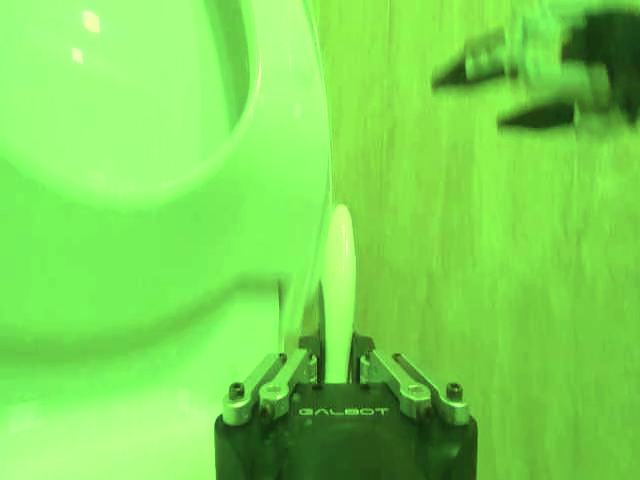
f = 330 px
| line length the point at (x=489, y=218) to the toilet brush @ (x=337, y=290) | 16 in |
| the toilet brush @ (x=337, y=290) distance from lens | 7 in |
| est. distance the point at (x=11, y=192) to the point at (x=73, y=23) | 6 in |
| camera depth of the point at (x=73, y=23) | 10 in |
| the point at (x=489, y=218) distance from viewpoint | 20 in |
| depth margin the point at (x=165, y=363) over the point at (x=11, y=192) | 3 in |
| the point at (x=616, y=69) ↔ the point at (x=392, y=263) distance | 17 in |
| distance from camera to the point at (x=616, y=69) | 7 in |
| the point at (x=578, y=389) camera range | 17 in |
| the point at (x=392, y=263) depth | 24 in |
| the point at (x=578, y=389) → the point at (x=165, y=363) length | 20 in |
